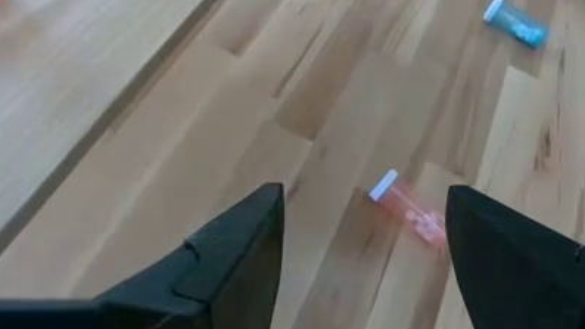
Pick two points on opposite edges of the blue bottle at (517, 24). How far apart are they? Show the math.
Real size ≈ 6.5 cm
Endpoints: (489, 6), (543, 41)
Size in the image = √((543 − 489)² + (41 − 6)²) = 64 px
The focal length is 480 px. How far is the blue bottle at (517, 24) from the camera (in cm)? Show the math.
Distance from the camera = focal length × real size ÷ size in the image = 480 × 6.5 ÷ 64 = 48.8 cm
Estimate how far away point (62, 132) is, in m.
0.191
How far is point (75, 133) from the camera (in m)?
0.192
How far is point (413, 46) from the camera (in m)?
0.452
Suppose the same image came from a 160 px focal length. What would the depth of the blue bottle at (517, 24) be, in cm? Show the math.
Distance from the camera = focal length × real size ÷ size in the image = 160 × 6.5 ÷ 64 = 16.2 cm
